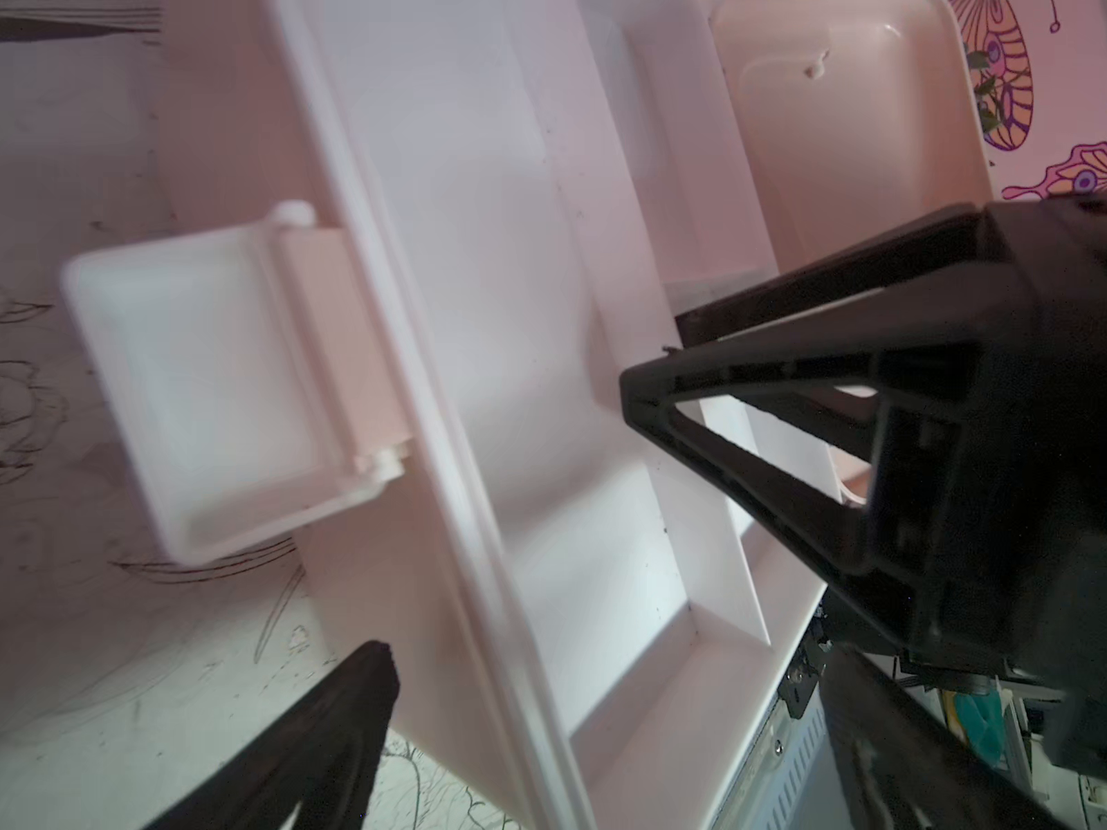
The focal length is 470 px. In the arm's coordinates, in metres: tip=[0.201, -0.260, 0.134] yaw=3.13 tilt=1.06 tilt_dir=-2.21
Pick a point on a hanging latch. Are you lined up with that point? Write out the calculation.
Hanging latch: at (220, 402)
Going straight down, the gripper lands at: (378, 625)
Offset right in the image ≈ -0.069 m
Offset up in the image ≈ 0.040 m
Image right, in the arm's axes = (cos(yaw), sin(yaw)) = (cos(3.13), sin(3.13)) = (-1.000, 0.012)
Image up, in the arm's axes = (-sin(yaw), cos(yaw)) = (-0.012, -1.000)
Move = offset right × image right + offset up × image up = -0.069 × (-1.000, 0.012) + 0.040 × (-0.012, -1.000) = (0.069, -0.041) m
New position = tip + move = (0.201, -0.260) + (0.069, -0.041) = (0.270, -0.301) m
Distance to move = √(0.069² + (-0.041)²) = 0.080 m
Lined up (within 0.02 m)? 0.080 ≥ 0.02, so no
